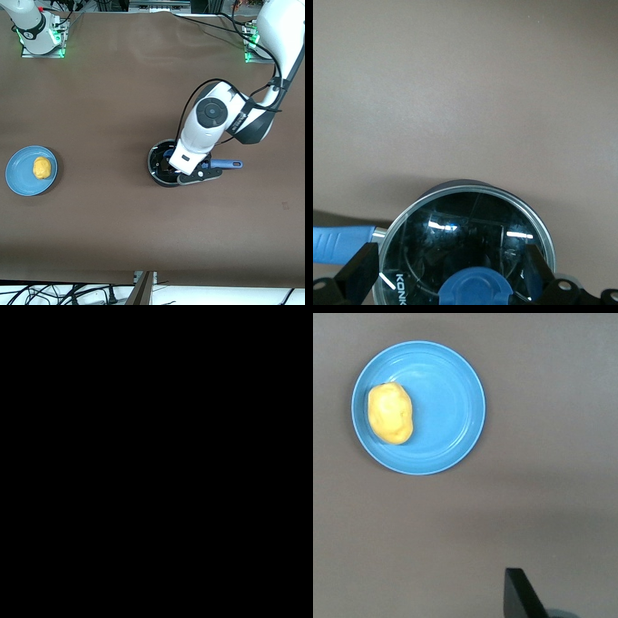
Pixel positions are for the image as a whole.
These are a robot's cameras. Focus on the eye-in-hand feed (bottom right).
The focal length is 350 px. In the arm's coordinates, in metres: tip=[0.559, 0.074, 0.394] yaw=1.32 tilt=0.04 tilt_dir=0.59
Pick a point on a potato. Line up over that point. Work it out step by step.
Potato: pixel (390, 412)
Spot straight below the gripper: (410, 449)
Offset right in the picture ≈ -0.026 m
Offset up in the picture ≈ 0.060 m
Picture right, in the arm's axes = (cos(yaw), sin(yaw)) = (cos(1.32), sin(1.32)) = (0.248, 0.969)
Picture up, in the arm's axes = (-sin(yaw), cos(yaw)) = (-0.969, 0.248)
Move = offset right × picture right + offset up × picture up = -0.026 × (0.248, 0.969) + 0.060 × (-0.969, 0.248) = (-0.065, -0.010) m
New position = tip + move = (0.559, 0.074) + (-0.065, -0.010) = (0.494, 0.064) m
Length of the move = √((-0.065)² + (-0.010)²) = 0.066 m
Lined up to begin with (within 0.02 m)? 0.066 ≥ 0.02, so no
